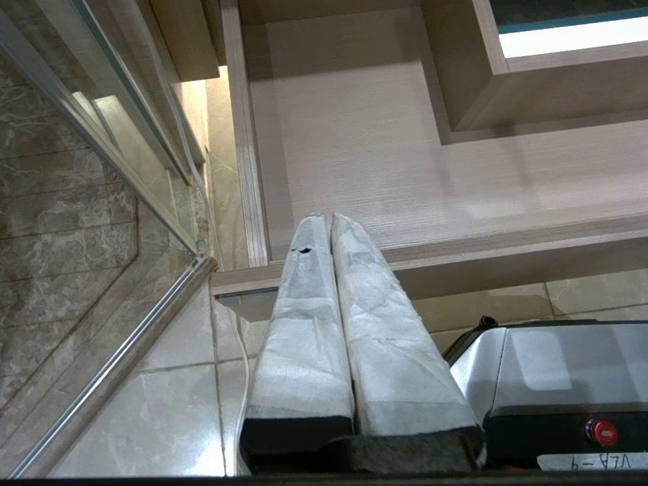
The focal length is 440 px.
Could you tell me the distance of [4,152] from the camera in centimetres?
71.3

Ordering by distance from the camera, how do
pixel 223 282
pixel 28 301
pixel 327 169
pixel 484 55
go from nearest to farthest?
pixel 223 282
pixel 484 55
pixel 327 169
pixel 28 301

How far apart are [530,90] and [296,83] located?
0.894ft

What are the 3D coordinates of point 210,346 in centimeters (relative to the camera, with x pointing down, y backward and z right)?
(16.5, -67.7, -18.4)

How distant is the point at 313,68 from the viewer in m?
0.564

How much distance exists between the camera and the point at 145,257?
686 millimetres

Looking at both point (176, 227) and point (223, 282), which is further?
point (176, 227)

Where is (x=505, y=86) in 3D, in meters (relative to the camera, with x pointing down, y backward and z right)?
(-0.167, -0.483, 0.191)

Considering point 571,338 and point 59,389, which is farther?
point 59,389

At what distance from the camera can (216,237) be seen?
2.398 feet

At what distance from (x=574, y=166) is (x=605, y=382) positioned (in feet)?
0.872

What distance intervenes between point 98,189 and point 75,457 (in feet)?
1.400

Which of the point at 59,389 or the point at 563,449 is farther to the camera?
the point at 59,389

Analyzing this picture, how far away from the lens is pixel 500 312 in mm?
761

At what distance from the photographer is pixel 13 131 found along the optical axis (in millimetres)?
726

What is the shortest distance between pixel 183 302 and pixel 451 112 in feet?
1.576

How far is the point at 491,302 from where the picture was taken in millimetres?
761

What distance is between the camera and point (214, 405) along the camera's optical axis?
0.653 metres

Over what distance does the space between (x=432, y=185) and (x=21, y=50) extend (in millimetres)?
438

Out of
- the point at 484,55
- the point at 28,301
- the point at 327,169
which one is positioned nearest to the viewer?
the point at 484,55

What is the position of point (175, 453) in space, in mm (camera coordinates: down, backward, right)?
(316, -625, -224)

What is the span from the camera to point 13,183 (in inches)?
27.48

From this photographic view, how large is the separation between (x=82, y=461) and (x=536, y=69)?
77.7cm
